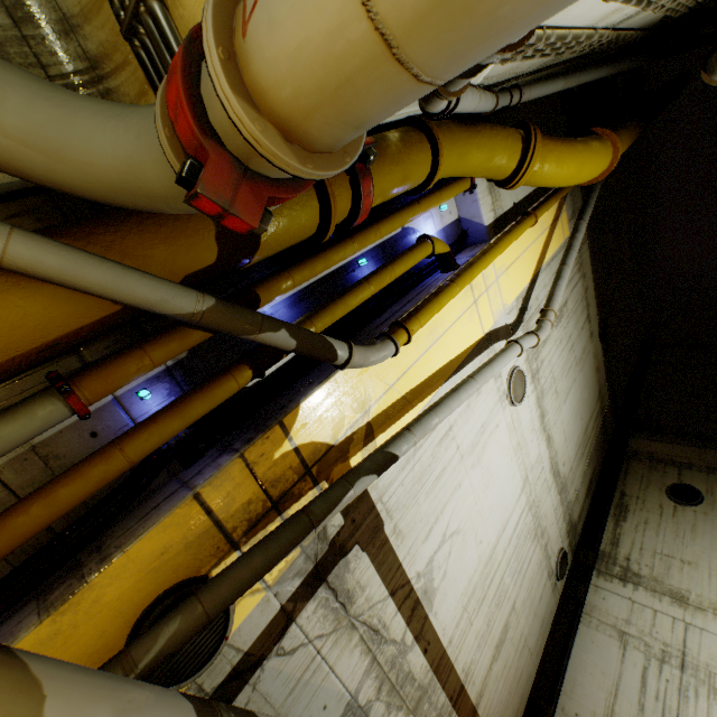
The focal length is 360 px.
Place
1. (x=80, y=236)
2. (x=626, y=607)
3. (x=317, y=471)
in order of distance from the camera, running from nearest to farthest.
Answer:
1. (x=80, y=236)
2. (x=317, y=471)
3. (x=626, y=607)

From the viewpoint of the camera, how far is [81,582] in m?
2.46

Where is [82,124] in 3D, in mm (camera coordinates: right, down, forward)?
(-1300, -1100, 1688)

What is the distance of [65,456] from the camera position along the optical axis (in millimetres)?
2717

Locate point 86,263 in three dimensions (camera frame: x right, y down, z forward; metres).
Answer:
(-1.59, -0.55, 2.10)

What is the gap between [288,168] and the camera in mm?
1264

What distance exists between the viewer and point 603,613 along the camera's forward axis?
902cm

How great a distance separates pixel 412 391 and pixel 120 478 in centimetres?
340

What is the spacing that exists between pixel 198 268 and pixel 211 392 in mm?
1033

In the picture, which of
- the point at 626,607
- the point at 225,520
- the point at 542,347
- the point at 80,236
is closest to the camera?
the point at 80,236

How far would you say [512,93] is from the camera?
5727 mm

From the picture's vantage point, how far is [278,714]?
3.54 m

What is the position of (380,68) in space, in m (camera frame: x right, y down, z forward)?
(0.06, -0.74, 0.91)

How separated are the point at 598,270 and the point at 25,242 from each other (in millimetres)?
13835

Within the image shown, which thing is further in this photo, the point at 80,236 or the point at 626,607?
the point at 626,607

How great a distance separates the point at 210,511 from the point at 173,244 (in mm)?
2158

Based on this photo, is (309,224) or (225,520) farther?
(309,224)

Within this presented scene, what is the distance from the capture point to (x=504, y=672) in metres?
7.17

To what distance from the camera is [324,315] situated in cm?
390

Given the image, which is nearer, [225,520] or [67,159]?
[67,159]

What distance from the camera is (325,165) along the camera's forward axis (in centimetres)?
134

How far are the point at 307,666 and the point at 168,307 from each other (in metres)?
3.90

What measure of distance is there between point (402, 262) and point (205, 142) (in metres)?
3.73
